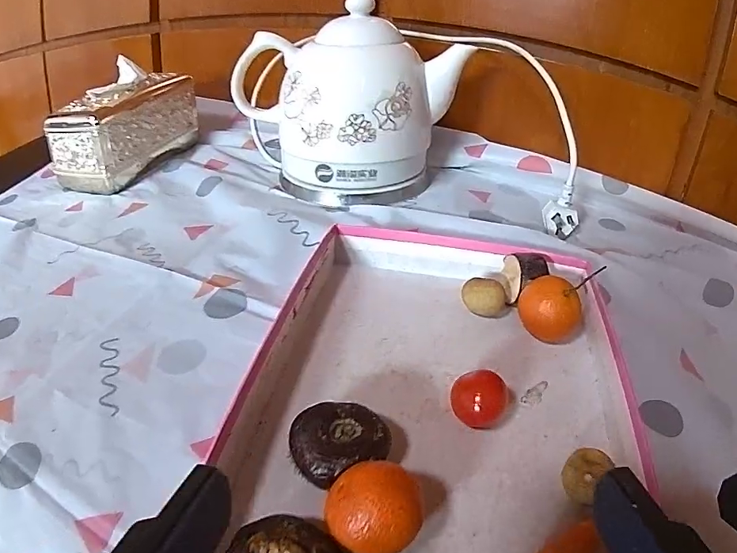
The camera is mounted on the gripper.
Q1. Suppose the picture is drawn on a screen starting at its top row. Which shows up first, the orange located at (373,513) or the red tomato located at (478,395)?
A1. the red tomato

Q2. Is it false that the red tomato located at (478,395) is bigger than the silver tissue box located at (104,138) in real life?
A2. yes

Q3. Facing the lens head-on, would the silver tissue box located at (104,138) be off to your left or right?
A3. right

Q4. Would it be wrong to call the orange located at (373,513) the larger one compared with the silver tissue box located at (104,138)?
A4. yes

